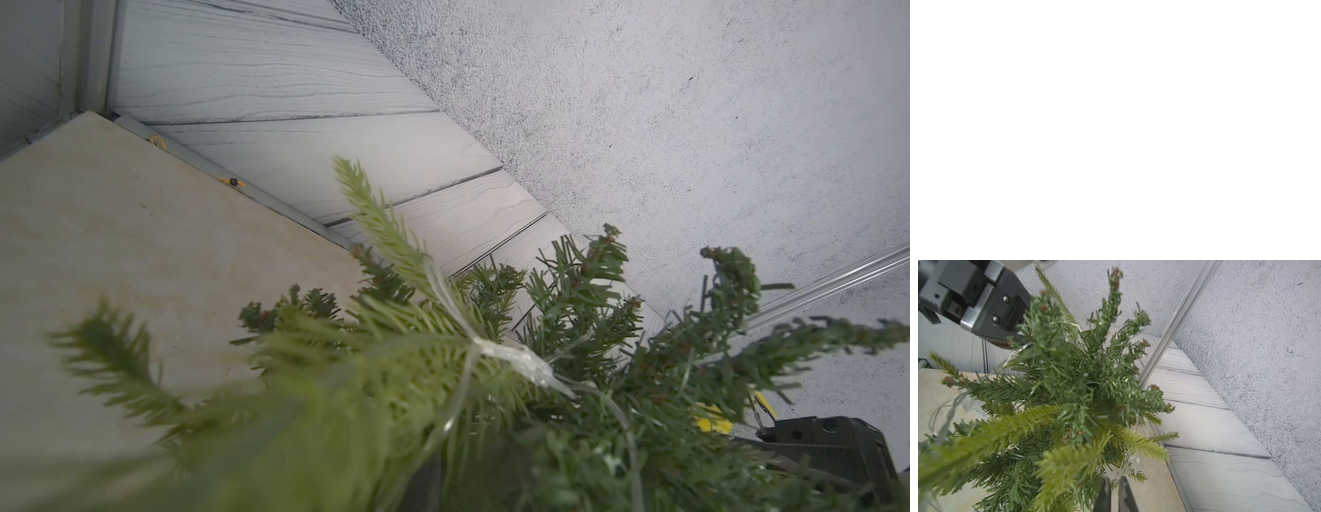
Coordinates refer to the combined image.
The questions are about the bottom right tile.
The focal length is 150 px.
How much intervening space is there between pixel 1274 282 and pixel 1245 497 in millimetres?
451

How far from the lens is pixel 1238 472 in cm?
36.5

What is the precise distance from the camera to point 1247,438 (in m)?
0.36

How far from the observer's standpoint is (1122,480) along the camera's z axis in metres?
0.09

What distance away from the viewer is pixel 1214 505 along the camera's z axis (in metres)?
0.40

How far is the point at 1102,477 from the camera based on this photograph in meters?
0.11

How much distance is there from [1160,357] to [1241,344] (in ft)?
0.86

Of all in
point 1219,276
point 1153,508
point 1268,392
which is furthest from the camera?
point 1219,276

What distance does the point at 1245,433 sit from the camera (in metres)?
0.37

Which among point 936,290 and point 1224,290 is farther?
point 1224,290

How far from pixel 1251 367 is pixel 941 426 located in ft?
2.44

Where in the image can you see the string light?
(1128, 464)

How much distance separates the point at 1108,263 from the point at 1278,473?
0.58 meters

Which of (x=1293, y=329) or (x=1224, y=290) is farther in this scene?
(x=1224, y=290)

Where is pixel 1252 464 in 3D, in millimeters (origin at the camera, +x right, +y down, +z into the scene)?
(305, 170, 347)

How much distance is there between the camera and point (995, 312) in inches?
5.25

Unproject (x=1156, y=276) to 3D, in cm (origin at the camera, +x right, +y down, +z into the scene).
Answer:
(10.3, -28.1, 44.0)

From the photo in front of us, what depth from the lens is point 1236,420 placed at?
391mm
